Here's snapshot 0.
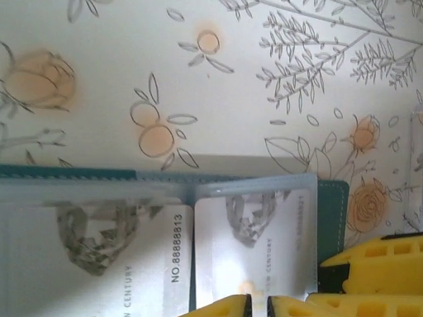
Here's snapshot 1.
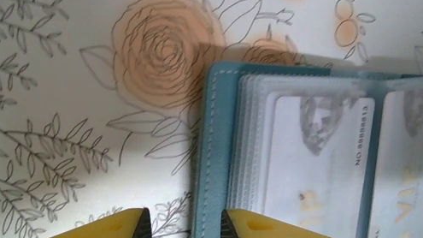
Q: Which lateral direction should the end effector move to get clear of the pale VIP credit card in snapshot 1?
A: Left.
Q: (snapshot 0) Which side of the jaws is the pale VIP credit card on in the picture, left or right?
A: Left.
